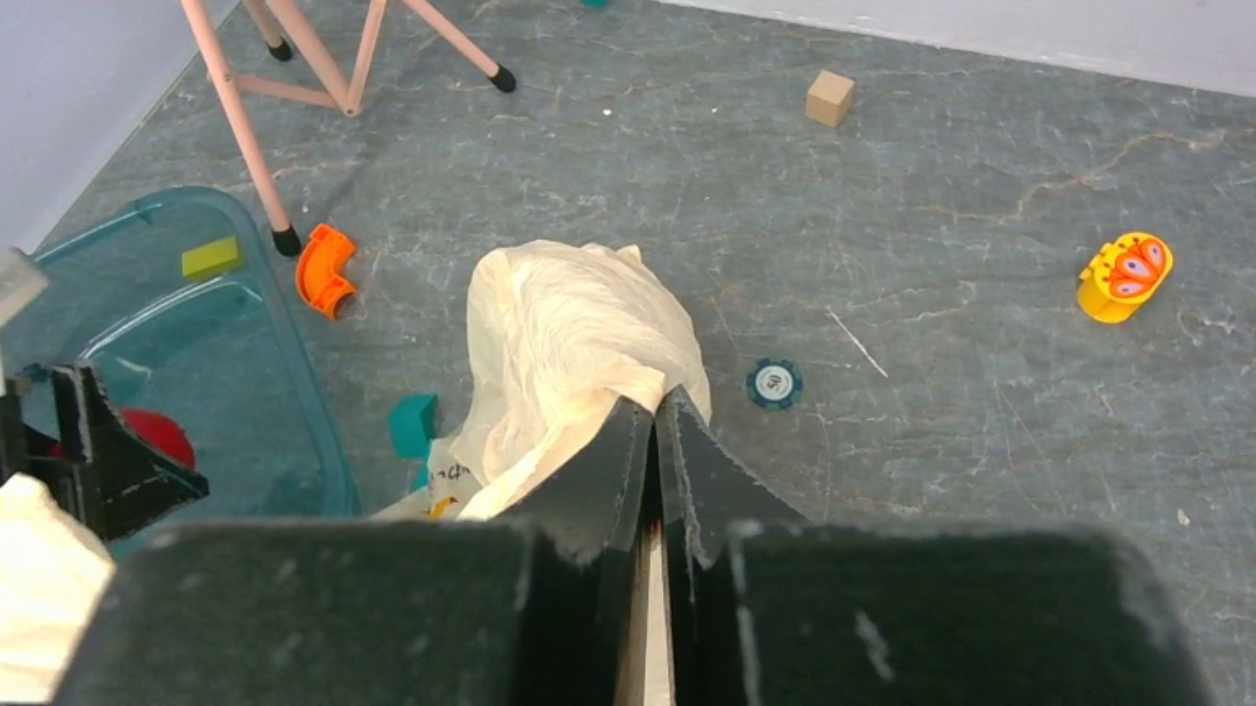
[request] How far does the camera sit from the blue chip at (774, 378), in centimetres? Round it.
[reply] 52 cm
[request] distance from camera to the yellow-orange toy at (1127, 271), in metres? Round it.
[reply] 0.49 m
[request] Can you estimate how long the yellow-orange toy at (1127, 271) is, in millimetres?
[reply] 70 mm
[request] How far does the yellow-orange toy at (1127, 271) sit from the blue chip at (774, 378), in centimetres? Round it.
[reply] 26 cm
